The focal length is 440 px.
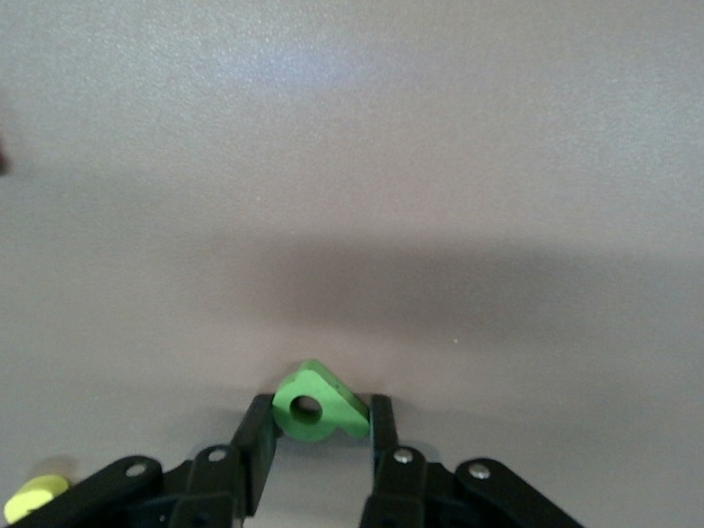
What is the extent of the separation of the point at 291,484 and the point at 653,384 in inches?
5.48

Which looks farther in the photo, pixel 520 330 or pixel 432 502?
pixel 520 330

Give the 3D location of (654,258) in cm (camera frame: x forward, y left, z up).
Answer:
(14.8, -10.4, 0.2)

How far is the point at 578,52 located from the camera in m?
0.13

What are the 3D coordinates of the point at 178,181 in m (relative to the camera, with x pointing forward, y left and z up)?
(0.141, 0.056, 0.027)

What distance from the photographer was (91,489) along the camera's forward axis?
4.05 inches

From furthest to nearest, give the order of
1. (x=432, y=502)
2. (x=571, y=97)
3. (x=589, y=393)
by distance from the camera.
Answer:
1. (x=589, y=393)
2. (x=571, y=97)
3. (x=432, y=502)

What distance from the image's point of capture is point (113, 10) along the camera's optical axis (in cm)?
13.0

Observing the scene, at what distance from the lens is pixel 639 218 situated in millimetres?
145

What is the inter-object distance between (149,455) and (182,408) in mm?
24

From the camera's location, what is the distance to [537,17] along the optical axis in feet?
0.43

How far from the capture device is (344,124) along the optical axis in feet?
0.45

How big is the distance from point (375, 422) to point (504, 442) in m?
0.06

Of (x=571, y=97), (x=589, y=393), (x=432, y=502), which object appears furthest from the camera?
(x=589, y=393)

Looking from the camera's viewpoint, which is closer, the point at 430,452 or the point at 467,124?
the point at 467,124

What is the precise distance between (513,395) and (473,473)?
2.28 inches

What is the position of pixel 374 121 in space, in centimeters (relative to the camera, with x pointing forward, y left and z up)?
(13.7, -0.7, 4.5)

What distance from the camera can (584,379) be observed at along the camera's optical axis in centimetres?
15.7

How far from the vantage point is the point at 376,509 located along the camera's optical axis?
0.296 feet

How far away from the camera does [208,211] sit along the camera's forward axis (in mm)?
143

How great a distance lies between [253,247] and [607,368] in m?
0.13

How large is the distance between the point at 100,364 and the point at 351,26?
0.14m
